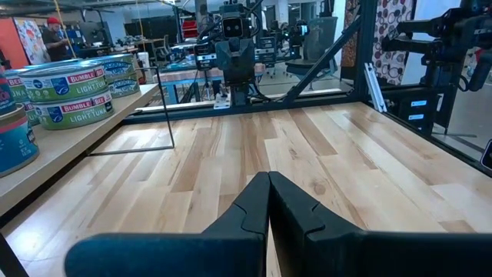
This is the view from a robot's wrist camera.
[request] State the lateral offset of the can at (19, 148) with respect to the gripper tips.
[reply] Just about 19.3 cm left.
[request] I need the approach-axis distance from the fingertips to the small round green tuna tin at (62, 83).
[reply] Estimated 17.4 cm.
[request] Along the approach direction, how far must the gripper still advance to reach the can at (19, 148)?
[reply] Approx. 8.7 cm.
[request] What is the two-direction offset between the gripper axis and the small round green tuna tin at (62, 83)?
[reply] It's 21.1 cm left and 2.3 cm up in the gripper's frame.
